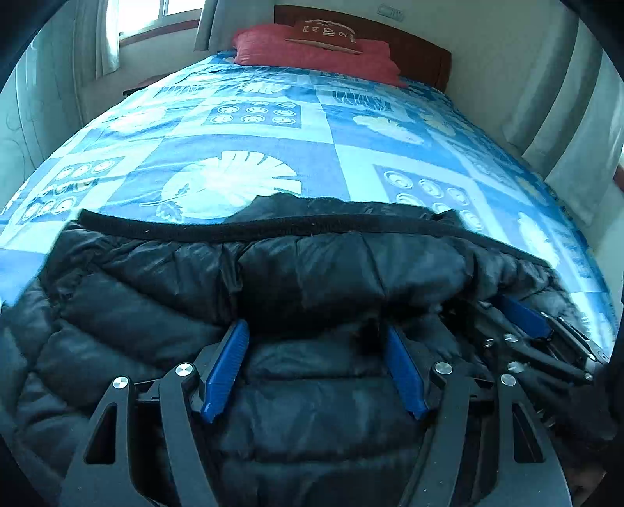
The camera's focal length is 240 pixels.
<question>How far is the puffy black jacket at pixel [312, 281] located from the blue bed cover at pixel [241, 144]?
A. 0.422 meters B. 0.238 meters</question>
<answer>B</answer>
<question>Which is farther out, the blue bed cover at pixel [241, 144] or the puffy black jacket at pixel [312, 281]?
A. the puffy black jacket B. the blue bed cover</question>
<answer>B</answer>
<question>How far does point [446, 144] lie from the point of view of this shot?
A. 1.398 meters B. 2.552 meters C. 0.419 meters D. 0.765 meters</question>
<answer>C</answer>
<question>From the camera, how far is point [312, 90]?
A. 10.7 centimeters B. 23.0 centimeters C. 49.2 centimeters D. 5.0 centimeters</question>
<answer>C</answer>
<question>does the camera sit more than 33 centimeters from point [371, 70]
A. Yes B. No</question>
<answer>A</answer>
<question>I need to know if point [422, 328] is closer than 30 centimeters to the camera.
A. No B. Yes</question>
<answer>B</answer>
